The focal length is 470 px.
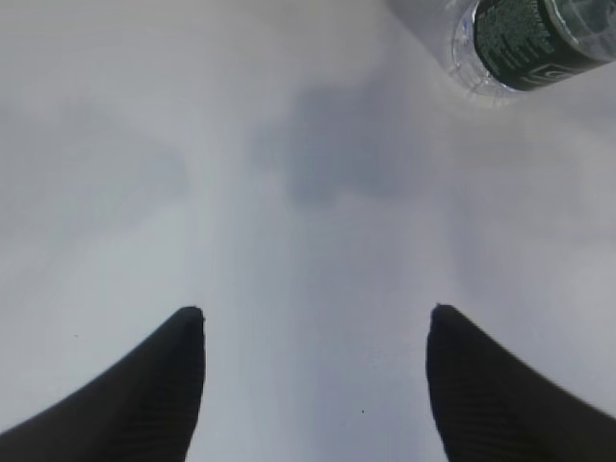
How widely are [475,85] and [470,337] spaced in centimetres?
21.7

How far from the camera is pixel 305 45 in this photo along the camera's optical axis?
27.2 centimetres

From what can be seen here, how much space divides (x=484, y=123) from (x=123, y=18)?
0.704 ft

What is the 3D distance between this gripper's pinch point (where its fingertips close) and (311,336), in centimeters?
15.6

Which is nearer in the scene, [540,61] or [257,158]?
[540,61]

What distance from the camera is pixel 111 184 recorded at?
0.255m

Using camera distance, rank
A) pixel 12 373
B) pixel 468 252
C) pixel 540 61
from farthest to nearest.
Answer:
pixel 468 252 > pixel 12 373 > pixel 540 61

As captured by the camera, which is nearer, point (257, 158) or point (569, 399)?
point (569, 399)

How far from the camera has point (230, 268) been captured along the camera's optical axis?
26.5 cm

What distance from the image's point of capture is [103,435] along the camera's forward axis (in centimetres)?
6.7

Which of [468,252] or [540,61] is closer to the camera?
[540,61]

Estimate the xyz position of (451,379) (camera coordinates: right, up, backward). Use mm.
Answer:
(31, -35, -102)

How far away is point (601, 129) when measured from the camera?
30.3cm

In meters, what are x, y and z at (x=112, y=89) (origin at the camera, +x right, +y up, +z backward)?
(-0.105, 0.067, -0.255)

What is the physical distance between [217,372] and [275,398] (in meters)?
0.036

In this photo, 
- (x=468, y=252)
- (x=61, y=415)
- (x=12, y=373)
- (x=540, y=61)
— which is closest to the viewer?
(x=61, y=415)

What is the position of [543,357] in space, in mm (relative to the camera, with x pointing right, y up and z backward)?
(145, -88, -294)

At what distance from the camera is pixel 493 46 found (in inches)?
9.67

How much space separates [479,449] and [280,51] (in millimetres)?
231

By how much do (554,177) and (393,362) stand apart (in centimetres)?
15.2

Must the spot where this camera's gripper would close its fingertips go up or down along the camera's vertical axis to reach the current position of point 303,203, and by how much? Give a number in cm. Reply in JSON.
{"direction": "up", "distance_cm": 3.9}

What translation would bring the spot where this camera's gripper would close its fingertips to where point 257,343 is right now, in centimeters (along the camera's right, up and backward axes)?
(-3.1, -4.0, -14.6)

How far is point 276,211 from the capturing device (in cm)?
27.0

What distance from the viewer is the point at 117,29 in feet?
0.835

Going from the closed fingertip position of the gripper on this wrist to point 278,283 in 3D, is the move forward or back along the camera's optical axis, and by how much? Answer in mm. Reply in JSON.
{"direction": "forward", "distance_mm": 149}

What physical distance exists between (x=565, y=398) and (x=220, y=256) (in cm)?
20.7

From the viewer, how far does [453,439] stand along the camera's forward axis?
0.103 metres
